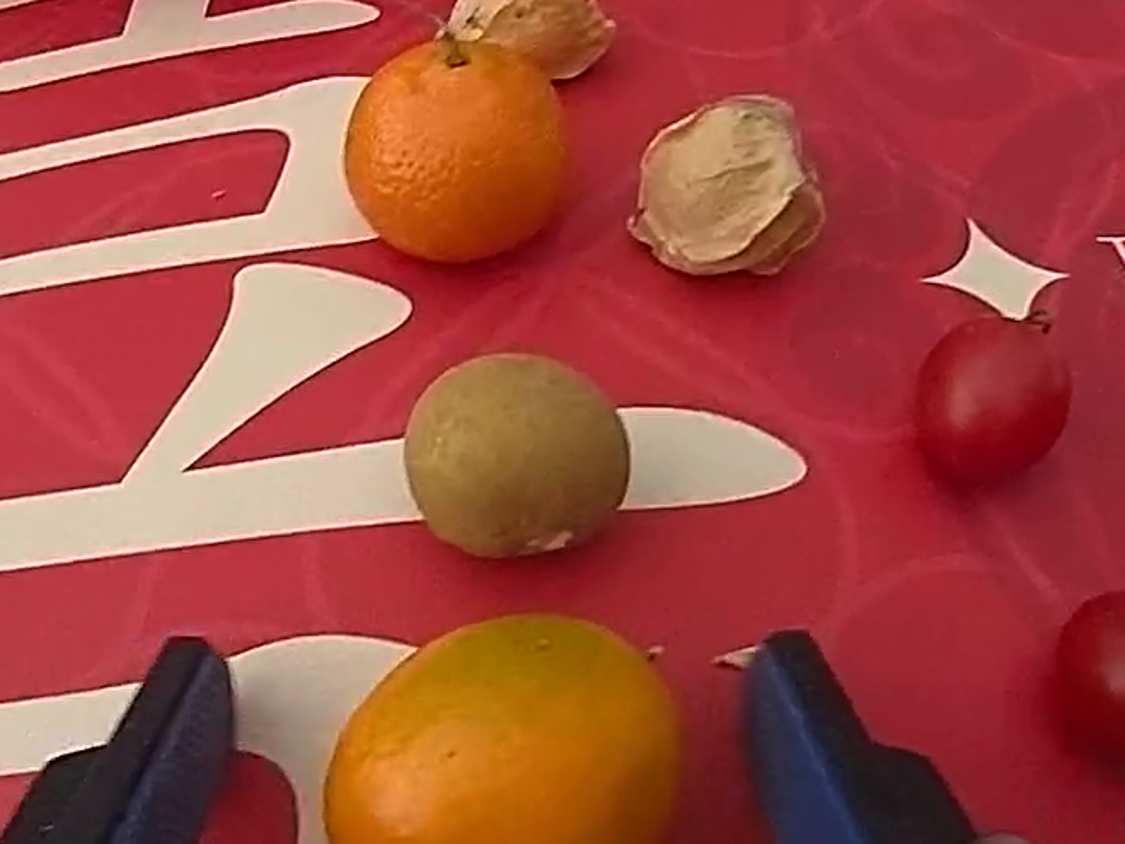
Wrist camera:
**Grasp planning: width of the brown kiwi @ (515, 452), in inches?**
1.1 in

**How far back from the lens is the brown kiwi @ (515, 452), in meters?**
0.121 m

